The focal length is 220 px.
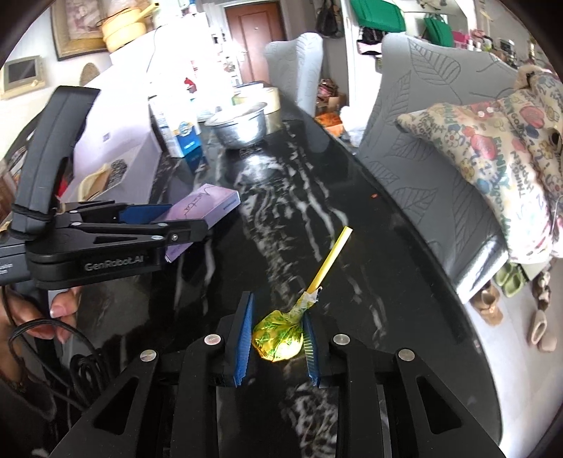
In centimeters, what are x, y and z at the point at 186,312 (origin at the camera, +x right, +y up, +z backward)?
(-6.9, -5.5, -15.0)

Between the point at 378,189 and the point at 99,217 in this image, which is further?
the point at 378,189

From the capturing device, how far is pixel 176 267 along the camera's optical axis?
0.589 ft

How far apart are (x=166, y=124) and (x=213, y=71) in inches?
10.51

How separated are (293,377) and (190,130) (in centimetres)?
38.2

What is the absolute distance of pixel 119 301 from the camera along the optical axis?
0.163 meters

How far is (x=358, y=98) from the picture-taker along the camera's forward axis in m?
1.556

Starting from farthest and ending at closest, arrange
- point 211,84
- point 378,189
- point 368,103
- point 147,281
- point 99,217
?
point 368,103, point 211,84, point 378,189, point 147,281, point 99,217

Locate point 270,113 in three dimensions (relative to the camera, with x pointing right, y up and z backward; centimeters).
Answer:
(-1.4, 27.9, -41.9)

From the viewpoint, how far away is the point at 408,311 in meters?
0.124

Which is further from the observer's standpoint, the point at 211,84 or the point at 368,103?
the point at 368,103

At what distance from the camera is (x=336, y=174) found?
0.232 meters

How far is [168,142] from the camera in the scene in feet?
1.057

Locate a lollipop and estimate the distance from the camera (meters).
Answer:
(280,340), 0.096 meters

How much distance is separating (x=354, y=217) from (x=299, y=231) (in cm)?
5.3

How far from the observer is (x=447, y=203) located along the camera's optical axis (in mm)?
251

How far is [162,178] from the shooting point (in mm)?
301

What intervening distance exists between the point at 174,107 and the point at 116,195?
0.593ft
